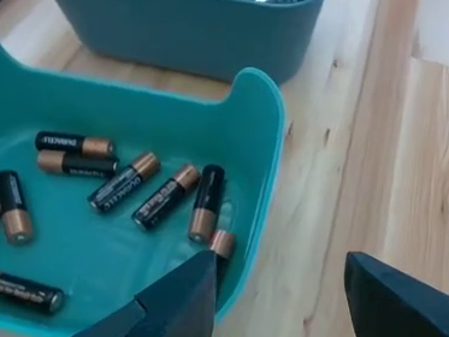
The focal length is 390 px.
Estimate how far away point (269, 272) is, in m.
0.227
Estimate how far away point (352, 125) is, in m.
0.285
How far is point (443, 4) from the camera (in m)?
0.363
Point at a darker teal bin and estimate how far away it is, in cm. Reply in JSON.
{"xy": [195, 31], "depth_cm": 25.7}
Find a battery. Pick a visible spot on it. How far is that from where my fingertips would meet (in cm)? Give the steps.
Where the fingertips would meet: at (284, 272), depth ≈ 11.0 cm
Battery: at (116, 189), depth ≈ 23.5 cm
Ahead = object depth - fingertip depth = 23.5 - 11.0 = 12.5 cm
Right of the fingertips ≈ -9.0 cm
Down from the fingertips ≈ -2.8 cm
Distance = √(ahead² + right² + down²) = √(12.5² + (-9.0)² + (-2.8)²) = 15.7 cm
